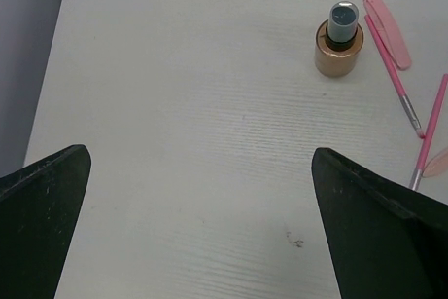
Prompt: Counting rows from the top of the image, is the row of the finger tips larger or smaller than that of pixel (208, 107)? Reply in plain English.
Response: The row number is larger for the finger tips.

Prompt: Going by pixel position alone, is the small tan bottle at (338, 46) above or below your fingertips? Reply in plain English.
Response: In the photo, the small tan bottle at (338, 46) is above the fingertips.

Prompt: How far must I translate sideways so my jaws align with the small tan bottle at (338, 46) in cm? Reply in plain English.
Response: Approximately 9.7 cm right.

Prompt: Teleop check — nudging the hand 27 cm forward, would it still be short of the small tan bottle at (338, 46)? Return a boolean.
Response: False

